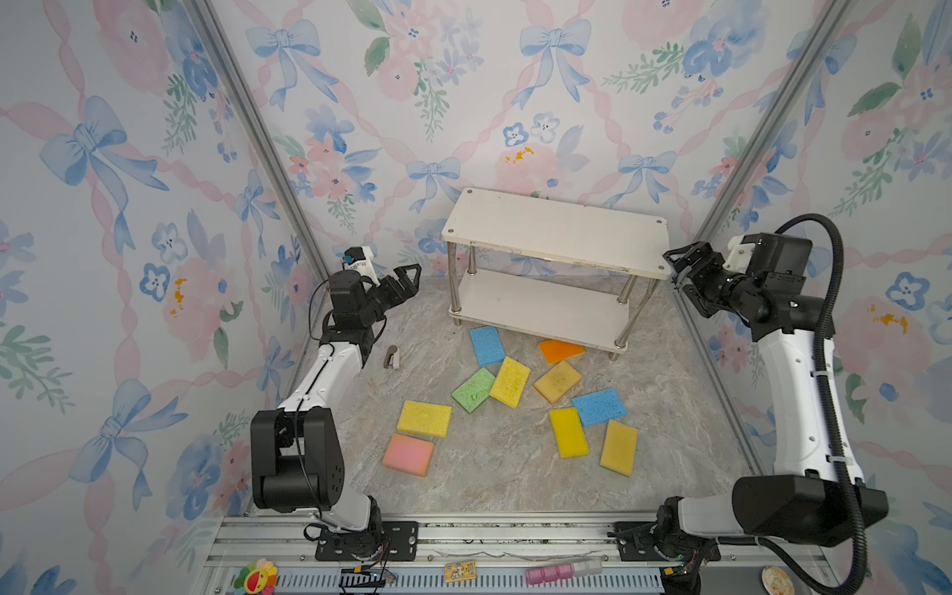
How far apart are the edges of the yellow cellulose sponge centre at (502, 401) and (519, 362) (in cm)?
11.9
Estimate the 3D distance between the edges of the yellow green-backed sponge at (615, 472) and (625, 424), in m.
0.120
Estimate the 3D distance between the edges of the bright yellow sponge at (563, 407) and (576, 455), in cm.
11.5
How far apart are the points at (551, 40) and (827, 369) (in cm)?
76.4
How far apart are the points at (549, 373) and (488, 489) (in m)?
0.336
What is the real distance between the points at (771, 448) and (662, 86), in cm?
87.4
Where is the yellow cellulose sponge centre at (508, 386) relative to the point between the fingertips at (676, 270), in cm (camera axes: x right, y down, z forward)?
-31.8, 27.1, 22.0
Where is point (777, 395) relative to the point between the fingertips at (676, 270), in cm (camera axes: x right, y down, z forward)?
-1.3, 19.1, -26.9
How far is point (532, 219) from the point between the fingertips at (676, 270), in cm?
33.1
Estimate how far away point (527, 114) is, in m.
0.876
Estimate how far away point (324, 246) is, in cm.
116.1
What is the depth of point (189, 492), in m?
0.684
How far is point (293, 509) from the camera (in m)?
0.459
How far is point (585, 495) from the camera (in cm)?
81.9
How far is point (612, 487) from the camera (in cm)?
82.6
